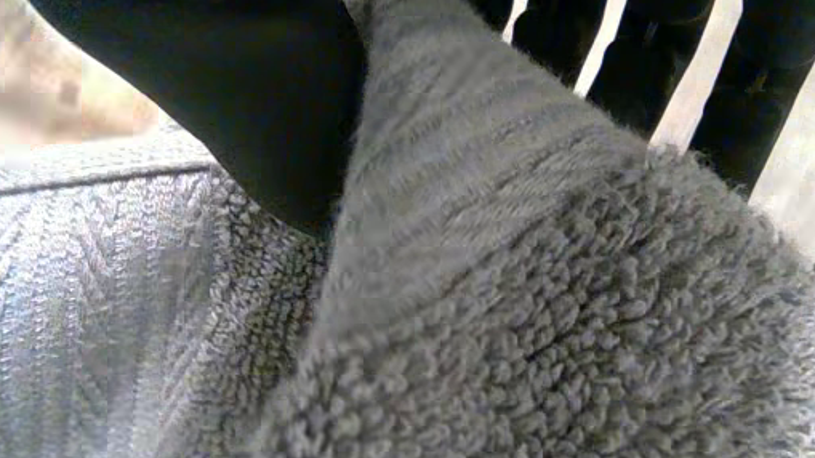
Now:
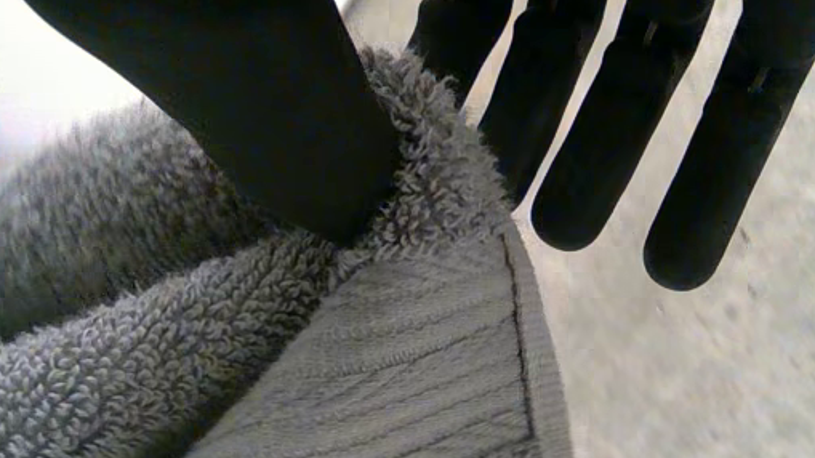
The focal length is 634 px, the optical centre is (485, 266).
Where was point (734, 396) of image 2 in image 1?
out of view
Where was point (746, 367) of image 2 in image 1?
out of view
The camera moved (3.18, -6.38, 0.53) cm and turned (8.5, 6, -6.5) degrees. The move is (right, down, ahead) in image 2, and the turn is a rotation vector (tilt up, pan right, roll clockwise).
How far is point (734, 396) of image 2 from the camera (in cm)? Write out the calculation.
Same point in image 1: out of view, so can't triangulate
Depth ≈ 60.9 cm
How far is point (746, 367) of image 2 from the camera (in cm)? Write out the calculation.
Same point in image 1: out of view, so can't triangulate
Depth ≈ 60.8 cm
